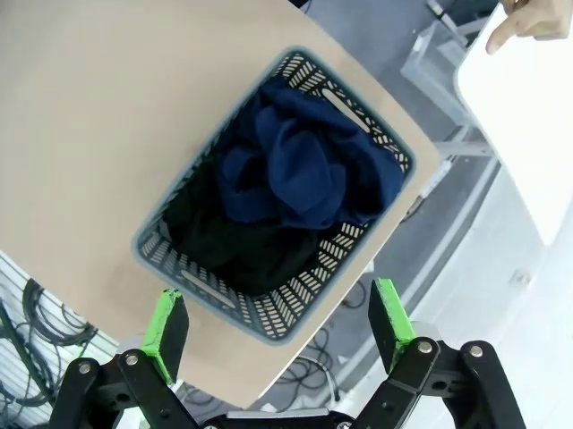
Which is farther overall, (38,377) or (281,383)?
(281,383)

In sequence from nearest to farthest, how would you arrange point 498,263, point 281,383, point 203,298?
1. point 203,298
2. point 498,263
3. point 281,383

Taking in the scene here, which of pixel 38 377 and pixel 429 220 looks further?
pixel 429 220

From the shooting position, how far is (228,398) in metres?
0.52

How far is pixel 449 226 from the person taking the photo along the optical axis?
1692 mm

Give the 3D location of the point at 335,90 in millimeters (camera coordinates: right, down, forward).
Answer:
(59, -163, 376)

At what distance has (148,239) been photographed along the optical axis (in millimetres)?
374

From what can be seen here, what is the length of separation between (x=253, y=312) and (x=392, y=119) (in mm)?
381

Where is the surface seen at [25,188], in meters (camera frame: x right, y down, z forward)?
(-0.391, -0.052, 0.375)

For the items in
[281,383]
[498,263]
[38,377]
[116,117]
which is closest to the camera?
[116,117]

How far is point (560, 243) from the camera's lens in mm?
1106

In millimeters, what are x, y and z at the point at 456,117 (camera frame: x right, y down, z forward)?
(928, -579, 1565)

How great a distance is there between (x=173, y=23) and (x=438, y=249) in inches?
66.72

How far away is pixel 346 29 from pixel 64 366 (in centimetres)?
168.3

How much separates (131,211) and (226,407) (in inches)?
56.90

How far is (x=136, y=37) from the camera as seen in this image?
1.264 feet

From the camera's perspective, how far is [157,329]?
0.11 meters

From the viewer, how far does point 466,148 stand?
870mm

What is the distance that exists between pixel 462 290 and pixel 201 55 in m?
1.56

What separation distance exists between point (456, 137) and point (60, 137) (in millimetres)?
1809

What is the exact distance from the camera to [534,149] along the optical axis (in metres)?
0.65

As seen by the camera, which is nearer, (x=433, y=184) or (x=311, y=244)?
(x=311, y=244)

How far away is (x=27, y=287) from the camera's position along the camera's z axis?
51.2cm
